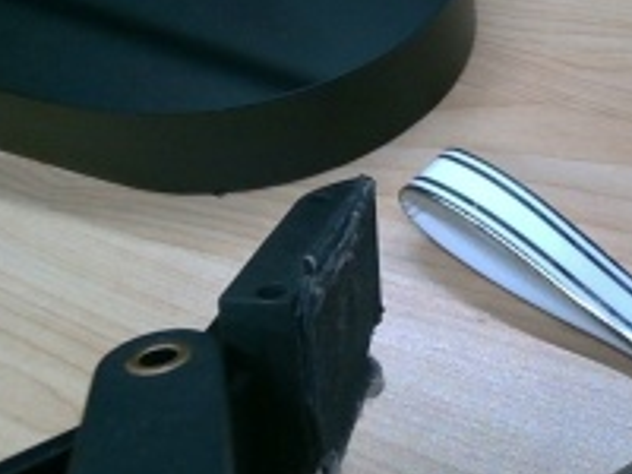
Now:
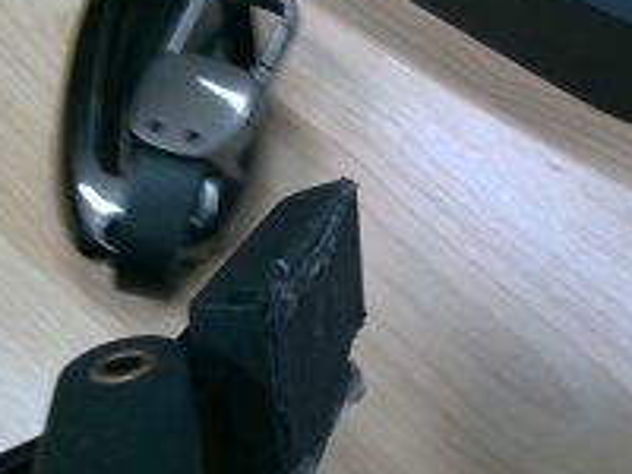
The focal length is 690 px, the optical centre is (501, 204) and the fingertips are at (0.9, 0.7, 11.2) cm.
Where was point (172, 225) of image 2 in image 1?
out of view
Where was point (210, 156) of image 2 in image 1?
out of view
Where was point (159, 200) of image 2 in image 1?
out of view
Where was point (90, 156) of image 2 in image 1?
out of view
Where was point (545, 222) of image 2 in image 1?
[81, 286]
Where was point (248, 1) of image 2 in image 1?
out of view
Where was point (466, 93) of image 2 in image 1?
[22, 204]
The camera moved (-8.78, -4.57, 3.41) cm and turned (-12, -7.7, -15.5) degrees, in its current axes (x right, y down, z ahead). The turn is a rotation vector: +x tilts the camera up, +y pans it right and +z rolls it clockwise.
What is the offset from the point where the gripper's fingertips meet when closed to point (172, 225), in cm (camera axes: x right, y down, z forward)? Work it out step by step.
Same point in image 1: out of view, so can't triangulate
Estimated depth: about 12.3 cm
Right of the camera = (x - centre x) * depth / focal length = (172 - 501) * 12.3 / 690 = -5.9 cm
Down from the camera = (y - centre y) * depth / focal length = (225 - 204) * 12.3 / 690 = 0.4 cm
From the fingertips = (right, down, depth) - fingertips = (-5.9, 0.4, 12.3) - (0.9, 0.7, 11.2) = (-6.8, -0.3, 1.1) cm
Would closing now pinch that exact spot? no
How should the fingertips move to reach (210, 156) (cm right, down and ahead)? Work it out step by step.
Same point in image 1: out of view, so can't triangulate
Estimated depth: about 12.3 cm
Right of the camera = (x - centre x) * depth / focal length = (210 - 501) * 12.3 / 690 = -5.2 cm
Down from the camera = (y - centre y) * depth / focal length = (156 - 204) * 12.3 / 690 = -0.9 cm
From the fingertips = (right, down, depth) - fingertips = (-5.2, -0.9, 12.3) - (0.9, 0.7, 11.2) = (-6.1, -1.6, 1.1) cm
Would closing now pinch that exact spot? no
